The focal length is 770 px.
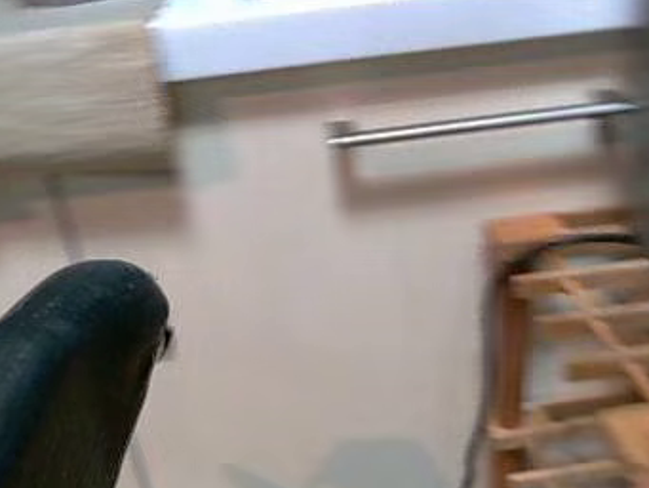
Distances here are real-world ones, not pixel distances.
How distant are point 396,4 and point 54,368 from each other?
424mm

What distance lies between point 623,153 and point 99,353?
1.634 ft

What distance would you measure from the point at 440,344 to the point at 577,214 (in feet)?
0.464

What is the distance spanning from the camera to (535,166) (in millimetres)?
521

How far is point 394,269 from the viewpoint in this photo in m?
0.551

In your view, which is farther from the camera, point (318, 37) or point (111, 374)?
point (318, 37)

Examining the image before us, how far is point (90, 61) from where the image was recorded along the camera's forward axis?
455mm

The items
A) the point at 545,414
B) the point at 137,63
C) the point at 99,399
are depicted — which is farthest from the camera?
the point at 545,414

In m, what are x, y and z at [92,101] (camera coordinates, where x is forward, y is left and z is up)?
(0.458, 0.136, 0.084)

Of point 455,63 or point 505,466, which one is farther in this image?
point 505,466

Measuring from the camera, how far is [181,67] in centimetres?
46.4

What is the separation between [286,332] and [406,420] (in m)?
0.131

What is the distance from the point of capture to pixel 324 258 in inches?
21.36

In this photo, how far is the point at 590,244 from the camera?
49.8cm

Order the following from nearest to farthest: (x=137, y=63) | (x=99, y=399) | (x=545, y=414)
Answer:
(x=99, y=399) → (x=137, y=63) → (x=545, y=414)

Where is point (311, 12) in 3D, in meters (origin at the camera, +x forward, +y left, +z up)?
(0.459, 0.007, 0.138)

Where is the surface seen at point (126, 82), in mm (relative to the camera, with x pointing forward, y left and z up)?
(462, 117, 96)

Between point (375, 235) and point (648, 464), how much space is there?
25.1cm

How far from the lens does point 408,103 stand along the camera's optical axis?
1.624 ft

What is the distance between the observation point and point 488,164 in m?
0.518

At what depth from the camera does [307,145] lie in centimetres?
50.2

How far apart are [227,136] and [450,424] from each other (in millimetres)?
301

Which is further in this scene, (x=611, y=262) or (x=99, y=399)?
(x=611, y=262)
